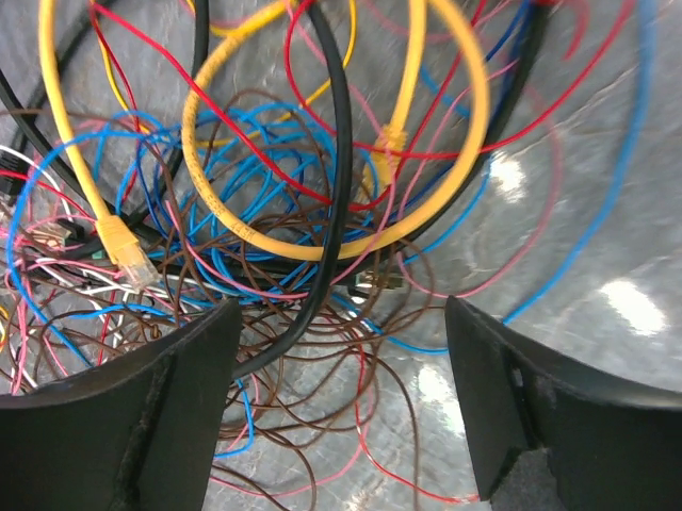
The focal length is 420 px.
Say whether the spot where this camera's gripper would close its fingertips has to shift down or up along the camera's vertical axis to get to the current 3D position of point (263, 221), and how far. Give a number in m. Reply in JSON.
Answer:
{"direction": "up", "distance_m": 0.035}

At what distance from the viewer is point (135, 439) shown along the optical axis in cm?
7.6

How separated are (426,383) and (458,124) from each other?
0.12 m

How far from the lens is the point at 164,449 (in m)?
0.09

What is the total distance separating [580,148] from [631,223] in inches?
1.54

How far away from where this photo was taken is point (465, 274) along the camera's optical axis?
195 millimetres

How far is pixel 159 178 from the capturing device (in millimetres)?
212

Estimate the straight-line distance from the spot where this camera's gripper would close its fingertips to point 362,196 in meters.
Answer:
0.06

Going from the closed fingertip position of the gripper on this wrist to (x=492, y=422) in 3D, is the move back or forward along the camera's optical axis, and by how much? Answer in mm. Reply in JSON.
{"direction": "back", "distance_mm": 50}

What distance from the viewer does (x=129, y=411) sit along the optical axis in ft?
0.24

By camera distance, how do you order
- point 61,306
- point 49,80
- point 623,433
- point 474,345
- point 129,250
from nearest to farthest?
point 623,433 < point 474,345 < point 129,250 < point 49,80 < point 61,306

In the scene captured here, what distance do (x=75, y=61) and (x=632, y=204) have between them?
27.9 cm

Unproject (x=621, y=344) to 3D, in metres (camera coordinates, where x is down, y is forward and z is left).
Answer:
(0.039, 0.186, -0.124)

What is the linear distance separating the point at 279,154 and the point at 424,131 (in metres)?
0.07

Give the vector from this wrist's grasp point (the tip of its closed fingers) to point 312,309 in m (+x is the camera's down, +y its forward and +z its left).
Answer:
(0.001, 0.007, 0.011)

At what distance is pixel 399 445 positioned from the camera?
0.21m

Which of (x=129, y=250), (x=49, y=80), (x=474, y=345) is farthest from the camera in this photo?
(x=49, y=80)

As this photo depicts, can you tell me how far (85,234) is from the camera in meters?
0.23

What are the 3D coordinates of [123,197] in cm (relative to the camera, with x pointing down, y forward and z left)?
(-3.2, 22.0, 11.9)

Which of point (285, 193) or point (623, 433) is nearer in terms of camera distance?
point (623, 433)

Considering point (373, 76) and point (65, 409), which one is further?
point (373, 76)

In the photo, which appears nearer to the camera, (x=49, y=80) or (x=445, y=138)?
(x=445, y=138)

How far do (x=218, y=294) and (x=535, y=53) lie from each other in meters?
0.17

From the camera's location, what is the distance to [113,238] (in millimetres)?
187

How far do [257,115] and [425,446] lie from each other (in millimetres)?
185

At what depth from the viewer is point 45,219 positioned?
9.15 inches

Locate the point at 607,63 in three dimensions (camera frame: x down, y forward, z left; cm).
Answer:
(-8.0, 17.1, -10.8)
